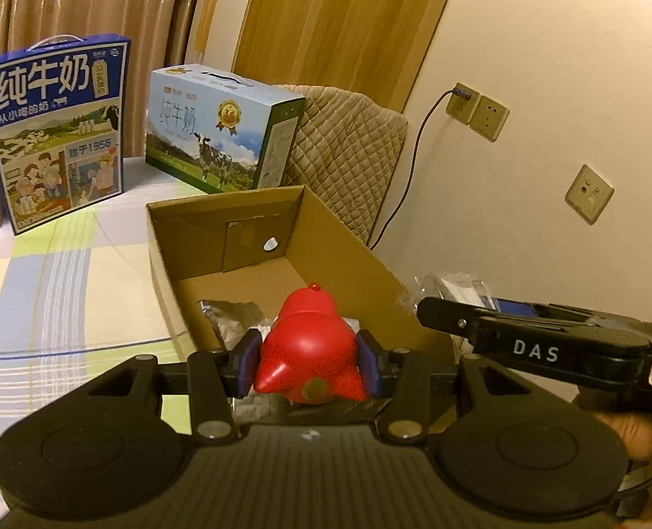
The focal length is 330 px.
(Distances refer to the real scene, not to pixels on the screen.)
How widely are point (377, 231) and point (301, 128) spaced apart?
435 mm

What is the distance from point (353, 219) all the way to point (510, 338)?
2.715 feet

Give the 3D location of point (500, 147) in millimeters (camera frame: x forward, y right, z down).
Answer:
(627, 396, -261)

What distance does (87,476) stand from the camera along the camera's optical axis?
3.7 centimetres

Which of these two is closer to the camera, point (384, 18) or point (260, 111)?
point (260, 111)

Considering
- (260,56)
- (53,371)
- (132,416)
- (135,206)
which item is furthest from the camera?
(260,56)

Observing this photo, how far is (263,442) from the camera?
0.057 m

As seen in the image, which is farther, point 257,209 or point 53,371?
point 257,209

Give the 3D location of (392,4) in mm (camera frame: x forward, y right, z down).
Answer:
(583, 167, -617)

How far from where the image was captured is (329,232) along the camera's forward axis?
0.408 m

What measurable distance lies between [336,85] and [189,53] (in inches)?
28.49

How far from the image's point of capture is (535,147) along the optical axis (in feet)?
1.819

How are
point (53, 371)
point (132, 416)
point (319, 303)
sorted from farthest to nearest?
point (53, 371) > point (319, 303) > point (132, 416)

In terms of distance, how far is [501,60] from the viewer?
1.843ft

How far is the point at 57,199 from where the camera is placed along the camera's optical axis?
379 millimetres

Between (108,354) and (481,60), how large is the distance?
90.9 cm

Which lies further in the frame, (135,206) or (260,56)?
(260,56)

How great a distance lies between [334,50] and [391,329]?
0.623 meters

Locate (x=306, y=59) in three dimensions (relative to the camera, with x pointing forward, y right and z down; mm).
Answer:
(615, -39, -450)

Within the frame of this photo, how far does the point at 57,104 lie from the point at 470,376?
0.522 metres

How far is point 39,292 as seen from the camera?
303mm

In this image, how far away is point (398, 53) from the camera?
0.697 m

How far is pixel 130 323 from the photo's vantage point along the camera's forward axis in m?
0.336
